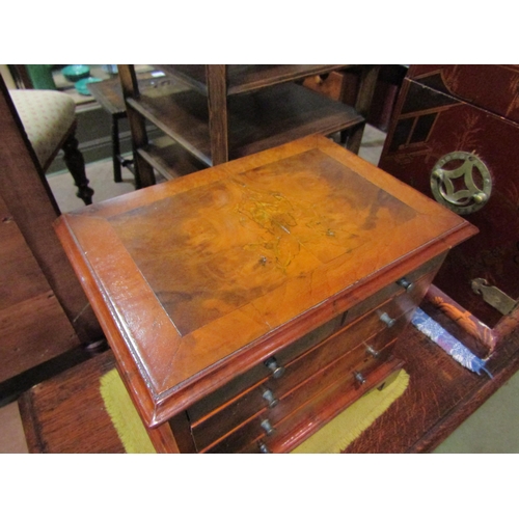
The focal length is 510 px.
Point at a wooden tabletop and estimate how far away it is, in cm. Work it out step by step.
Position in the image: (243, 261)
Edge pixels: (97, 313), (427, 198)
Span in pixels = √((427 − 97)² + (313 − 198)²) = 349 px
Actual span ≈ 34.9 cm
Depth = focal length × actual span / span in pixels = 510 × 34.9 / 349 = 51.0 cm
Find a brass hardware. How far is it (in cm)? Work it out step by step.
Position in the image: (469, 179)
Edge pixels: (439, 160), (483, 206)
Span in pixels = √((483 − 439)² + (206 − 160)²) = 64 px
Actual span ≈ 8.0 cm
Depth = focal length × actual span / span in pixels = 510 × 8.0 / 64 = 63.8 cm
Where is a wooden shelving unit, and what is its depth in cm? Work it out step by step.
Position in the image: (235, 114)
Edge pixels: (131, 127), (372, 96)
Span in pixels = √((372 − 131)² + (127 − 96)²) = 243 px
Actual span ≈ 38.6 cm
Depth = focal length × actual span / span in pixels = 510 × 38.6 / 243 = 81.0 cm
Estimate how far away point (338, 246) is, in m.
0.525
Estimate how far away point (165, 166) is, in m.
0.849
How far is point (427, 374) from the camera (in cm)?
75.7
